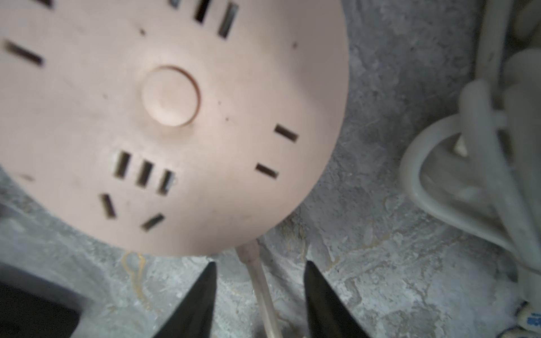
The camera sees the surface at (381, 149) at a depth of 10.0 cm.
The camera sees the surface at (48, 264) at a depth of 9.3 cm.
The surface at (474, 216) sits 8.9 cm from the camera.
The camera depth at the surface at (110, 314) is 10.8 cm.
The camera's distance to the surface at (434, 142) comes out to 8.0 cm.
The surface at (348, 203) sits 10.8 cm from the camera.
